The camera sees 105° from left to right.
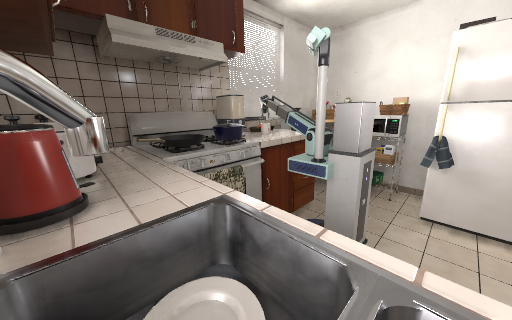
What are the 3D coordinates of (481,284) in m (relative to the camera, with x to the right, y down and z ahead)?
(1.486, 0.821, 1.299)

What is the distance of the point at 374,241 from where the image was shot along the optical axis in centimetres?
174.8

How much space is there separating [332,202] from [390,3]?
265.6 centimetres

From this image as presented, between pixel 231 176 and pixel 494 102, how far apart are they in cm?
210.9

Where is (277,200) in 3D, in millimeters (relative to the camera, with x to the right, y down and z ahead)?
(211, 397, 1933)

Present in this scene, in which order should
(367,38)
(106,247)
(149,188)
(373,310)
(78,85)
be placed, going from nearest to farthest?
(373,310), (106,247), (149,188), (78,85), (367,38)

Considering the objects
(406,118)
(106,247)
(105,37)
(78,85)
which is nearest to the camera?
(106,247)

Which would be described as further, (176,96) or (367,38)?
(367,38)

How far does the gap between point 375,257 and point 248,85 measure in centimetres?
235.6

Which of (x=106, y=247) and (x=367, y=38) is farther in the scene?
(x=367, y=38)

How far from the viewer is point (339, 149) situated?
1.152 m

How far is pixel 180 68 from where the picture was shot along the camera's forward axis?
176.5 centimetres

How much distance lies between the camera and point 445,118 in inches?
68.71

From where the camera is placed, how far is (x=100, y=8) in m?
1.115

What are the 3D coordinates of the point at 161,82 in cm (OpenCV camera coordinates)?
(-80.3, -65.9, 167.6)

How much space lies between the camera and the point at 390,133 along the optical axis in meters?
2.370

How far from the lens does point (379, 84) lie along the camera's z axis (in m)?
2.723

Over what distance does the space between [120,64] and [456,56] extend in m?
2.641

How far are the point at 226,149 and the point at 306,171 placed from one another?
0.562 m

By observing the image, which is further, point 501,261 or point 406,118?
point 406,118

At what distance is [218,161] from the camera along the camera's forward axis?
1337 millimetres

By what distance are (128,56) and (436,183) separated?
2844 mm

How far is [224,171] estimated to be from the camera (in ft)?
4.308
